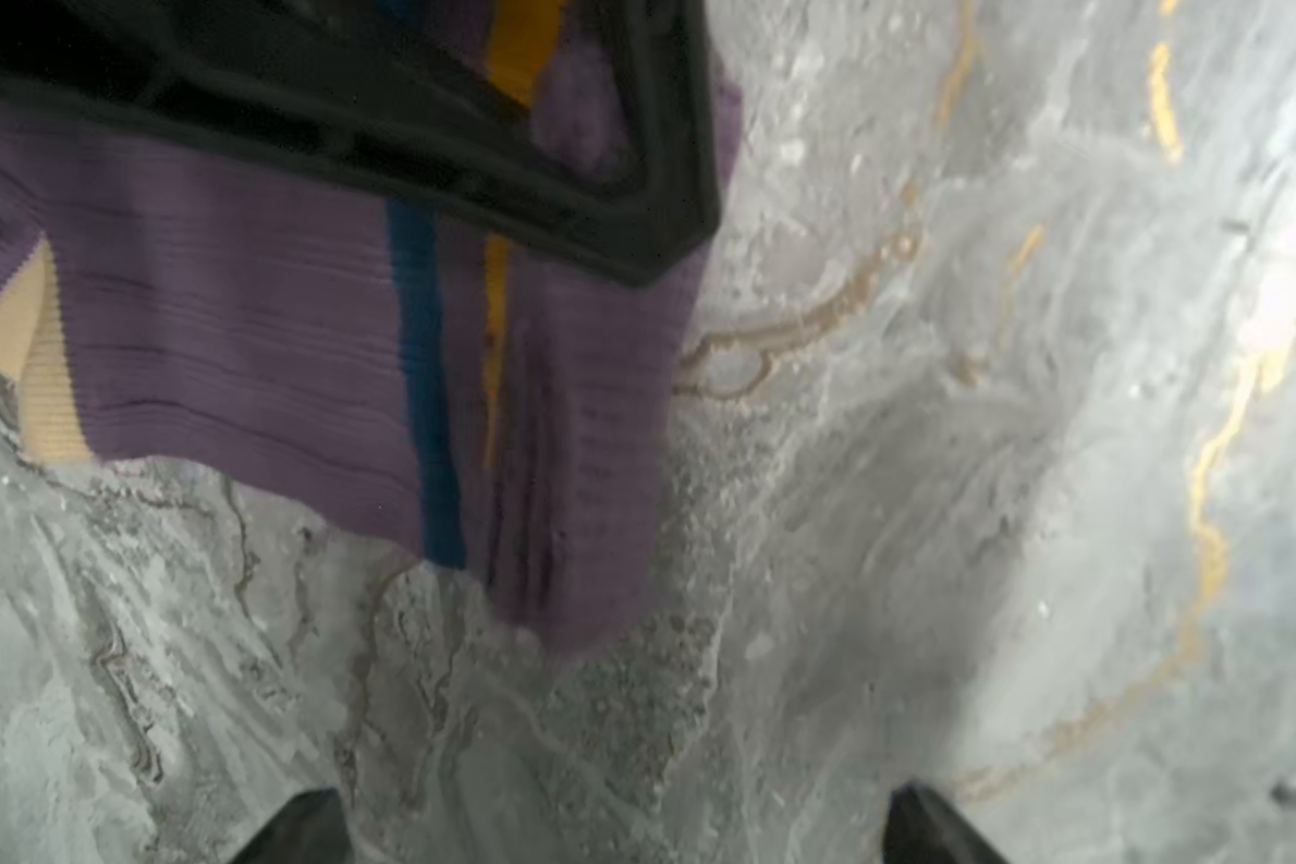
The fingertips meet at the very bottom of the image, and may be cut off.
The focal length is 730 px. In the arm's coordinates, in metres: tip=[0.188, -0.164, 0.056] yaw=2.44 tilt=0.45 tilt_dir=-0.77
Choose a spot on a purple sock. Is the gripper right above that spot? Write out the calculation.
Purple sock: pixel (269, 349)
Spot straight below the gripper: (729, 608)
Error right in the picture ≈ -0.088 m
Error up in the picture ≈ 0.038 m
Picture right, in the arm's axes = (cos(yaw), sin(yaw)) = (cos(2.44), sin(2.44)) = (-0.764, 0.645)
Picture up, in the arm's axes = (-sin(yaw), cos(yaw)) = (-0.645, -0.764)
Move = error right × picture right + error up × picture up = -0.088 × (-0.764, 0.645) + 0.038 × (-0.645, -0.764) = (0.043, -0.086) m
Target = tip + move = (0.188, -0.164) + (0.043, -0.086) = (0.231, -0.250) m
Distance to move = √(0.043² + (-0.086)²) = 0.096 m
Lined up (within 0.02 m)? 0.096 ≥ 0.02, so no
